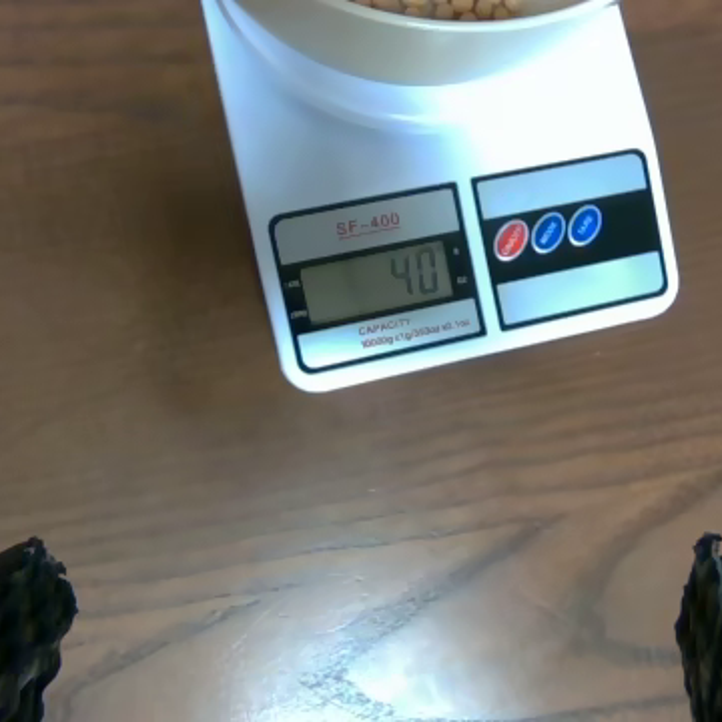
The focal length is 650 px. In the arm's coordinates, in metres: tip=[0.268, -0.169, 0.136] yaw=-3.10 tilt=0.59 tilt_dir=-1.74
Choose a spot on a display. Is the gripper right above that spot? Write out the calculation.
Display: at (390, 279)
Where the gripper would land: (323, 500)
Gap right in the picture: about 0.020 m
Gap up in the picture: about 0.077 m
Picture right, in the arm's axes = (cos(yaw), sin(yaw)) = (cos(-3.10), sin(-3.10)) = (-0.999, -0.042)
Picture up, in the arm's axes = (-sin(yaw), cos(yaw)) = (0.042, -0.999)
Move = gap right * picture right + gap up * picture up = 0.020 * (-0.999, -0.042) + 0.077 * (0.042, -0.999) = (-0.017, -0.078) m
New position = tip + move = (0.268, -0.169) + (-0.017, -0.078) = (0.251, -0.247) m
Distance to move = sqrt((-0.017)^2 + (-0.078)^2) = 0.080 m
Lined up (within 0.02 m)? 0.080 >= 0.02, so no
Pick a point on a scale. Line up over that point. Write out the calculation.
Scale: at (458, 213)
Where the gripper would land: (323, 500)
Gap right in the picture: about 0.044 m
Gap up in the picture: about 0.101 m
Picture right, in the arm's axes = (cos(yaw), sin(yaw)) = (cos(-3.10), sin(-3.10)) = (-0.999, -0.042)
Picture up, in the arm's axes = (-sin(yaw), cos(yaw)) = (0.042, -0.999)
Move = gap right * picture right + gap up * picture up = 0.044 * (-0.999, -0.042) + 0.101 * (0.042, -0.999) = (-0.040, -0.103) m
New position = tip + move = (0.268, -0.169) + (-0.040, -0.103) = (0.228, -0.272) m
Distance to move = sqrt((-0.040)^2 + (-0.103)^2) = 0.110 m
Lined up to begin with (within 0.02 m)? 0.110 >= 0.02, so no
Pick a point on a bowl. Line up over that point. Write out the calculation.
Bowl: at (396, 49)
Where the gripper would land: (323, 500)
Gap right in the picture: about 0.011 m
Gap up in the picture: about 0.121 m
Picture right, in the arm's axes = (cos(yaw), sin(yaw)) = (cos(-3.10), sin(-3.10)) = (-0.999, -0.042)
Picture up, in the arm's axes = (-sin(yaw), cos(yaw)) = (0.042, -0.999)
Move = gap right * picture right + gap up * picture up = 0.011 * (-0.999, -0.042) + 0.121 * (0.042, -0.999) = (-0.006, -0.121) m
New position = tip + move = (0.268, -0.169) + (-0.006, -0.121) = (0.262, -0.290) m
Distance to move = sqrt((-0.006)^2 + (-0.121)^2) = 0.121 m
Lined up to begin with (within 0.02 m)? 0.121 >= 0.02, so no
